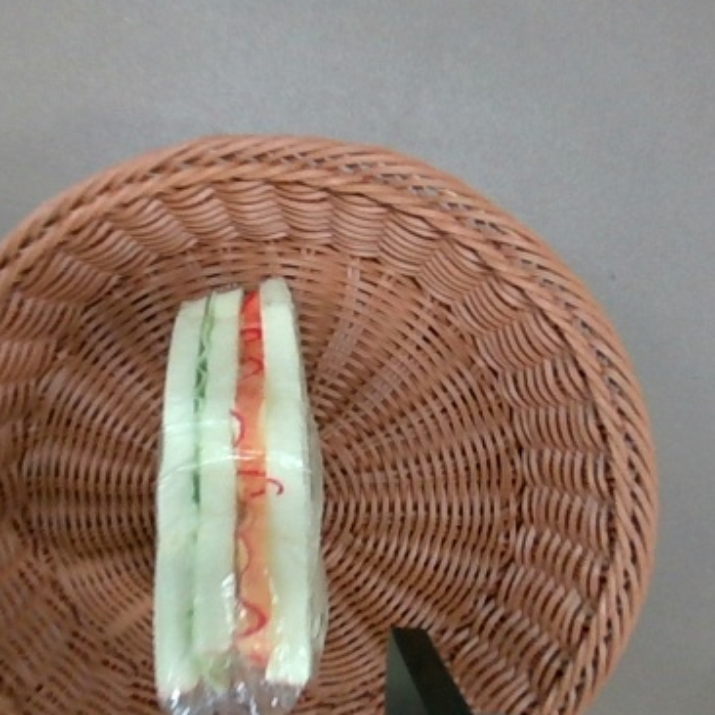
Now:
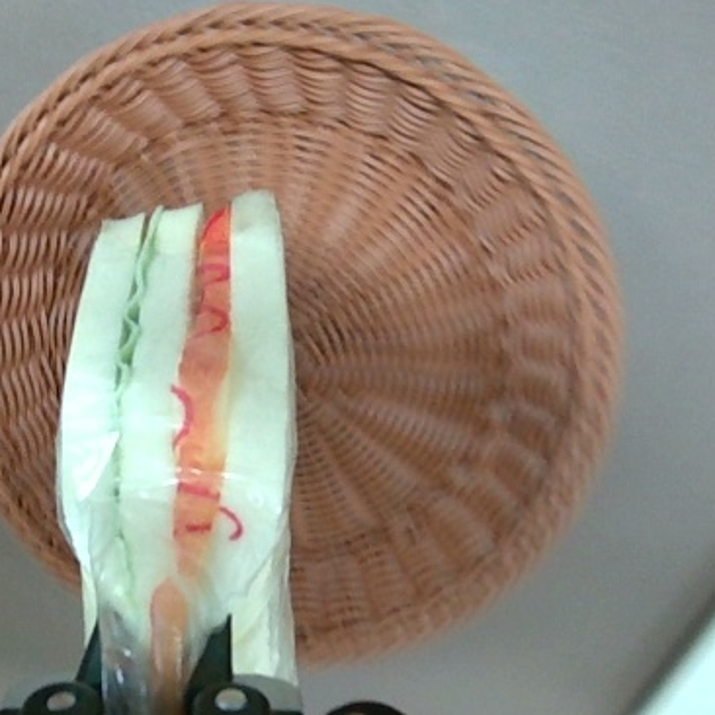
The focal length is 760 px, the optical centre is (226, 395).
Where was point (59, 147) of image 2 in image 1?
[26, 292]
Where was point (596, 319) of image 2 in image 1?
[628, 450]
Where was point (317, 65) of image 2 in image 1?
[305, 197]
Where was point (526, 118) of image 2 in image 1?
[535, 243]
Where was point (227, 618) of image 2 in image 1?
moved
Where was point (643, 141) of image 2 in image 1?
[646, 248]
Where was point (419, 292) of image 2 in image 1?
[424, 419]
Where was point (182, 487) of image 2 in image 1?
moved
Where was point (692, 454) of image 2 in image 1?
out of view
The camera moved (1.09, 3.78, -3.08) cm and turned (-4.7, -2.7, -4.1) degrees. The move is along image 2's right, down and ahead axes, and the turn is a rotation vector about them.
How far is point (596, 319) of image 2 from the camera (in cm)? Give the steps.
In image 1: (628, 450)
Lens distortion: small
Corrected for the turn = (628, 450) rotated by (4.7, 2.7, 4.1) degrees = (670, 419)
Shift in y = 419 − 319 = 100 px
Pixels from centre = 419 − 395 = 24 px
Depth = (focal length × move down − pixels from centre × move ahead) ÷ shift = (760 × 3.78 − 24 × (-3.08)) ÷ 100 = (2872.8 − (-73.92)) ÷ 100 = 2946.72 ÷ 100 = 29.5 cm
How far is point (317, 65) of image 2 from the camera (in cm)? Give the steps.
In image 1: (305, 197)
Lens distortion: small
Corrected for the turn = (305, 197) rotated by (4.7, 2.7, 4.1) degrees = (361, 135)
Shift in y = 135 − 65 = 70 px
Pixels from centre = 135 − 395 = -260 px
Depth = (focal length × move down − pixels from centre × move ahead) ÷ shift = (760 × 3.78 − (-260) × (-3.08)) ÷ 70 = (2872.8 − 800.8) ÷ 70 = 2072 ÷ 70 = 29.6 cm
